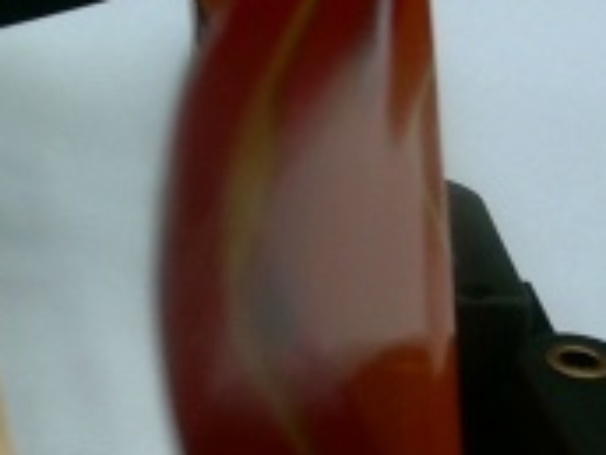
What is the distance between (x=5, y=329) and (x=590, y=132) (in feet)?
1.062

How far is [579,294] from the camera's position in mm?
346

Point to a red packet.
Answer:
[322, 312]

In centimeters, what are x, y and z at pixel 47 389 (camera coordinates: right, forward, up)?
(-11.0, 33.6, -7.0)

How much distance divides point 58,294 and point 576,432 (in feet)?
1.114

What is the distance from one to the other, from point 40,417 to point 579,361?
11.53 inches

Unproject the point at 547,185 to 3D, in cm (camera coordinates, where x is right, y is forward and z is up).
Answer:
(12.9, 39.9, 2.2)

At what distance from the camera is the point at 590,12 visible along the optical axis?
517 millimetres

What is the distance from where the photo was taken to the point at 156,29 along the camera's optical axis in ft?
1.768

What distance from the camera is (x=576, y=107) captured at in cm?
44.3

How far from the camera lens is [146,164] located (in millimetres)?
437

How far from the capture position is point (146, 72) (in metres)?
0.502

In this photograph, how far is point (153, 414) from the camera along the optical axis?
1.059ft

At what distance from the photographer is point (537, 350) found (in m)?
0.076
